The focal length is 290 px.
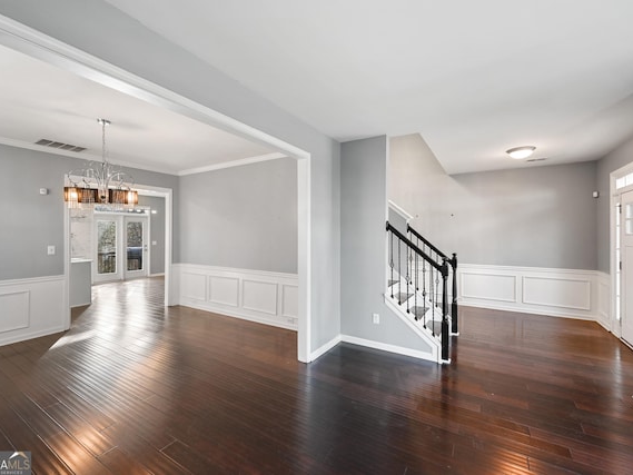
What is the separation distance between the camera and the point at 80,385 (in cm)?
282

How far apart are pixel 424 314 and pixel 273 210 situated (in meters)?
2.76

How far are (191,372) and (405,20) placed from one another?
3578 mm

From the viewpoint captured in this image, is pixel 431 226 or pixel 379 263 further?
pixel 431 226

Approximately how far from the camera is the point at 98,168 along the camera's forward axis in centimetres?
501

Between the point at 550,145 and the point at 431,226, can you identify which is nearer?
the point at 550,145

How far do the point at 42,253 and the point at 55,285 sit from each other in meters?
0.51

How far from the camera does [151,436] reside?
2.11 meters

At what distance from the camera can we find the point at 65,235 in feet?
14.9

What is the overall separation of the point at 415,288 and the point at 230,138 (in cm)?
342

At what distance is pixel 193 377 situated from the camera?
2997 millimetres

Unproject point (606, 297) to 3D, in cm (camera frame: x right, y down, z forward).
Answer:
(448, 93, 453)

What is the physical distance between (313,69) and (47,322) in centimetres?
516

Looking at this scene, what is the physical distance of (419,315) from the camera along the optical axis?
3.89m

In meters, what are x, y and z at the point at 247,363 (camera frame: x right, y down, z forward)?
(-0.79, 1.44, 3.36)

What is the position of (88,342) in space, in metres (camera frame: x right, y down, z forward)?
(-3.08, 1.41, 3.95)

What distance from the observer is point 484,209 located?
18.8 feet

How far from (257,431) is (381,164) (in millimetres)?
3089

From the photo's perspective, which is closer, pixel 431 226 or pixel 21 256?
pixel 21 256

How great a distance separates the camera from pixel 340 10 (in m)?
1.68

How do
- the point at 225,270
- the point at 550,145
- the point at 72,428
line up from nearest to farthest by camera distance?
the point at 72,428
the point at 550,145
the point at 225,270

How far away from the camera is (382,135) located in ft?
12.1

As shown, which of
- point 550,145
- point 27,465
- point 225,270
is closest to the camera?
point 27,465
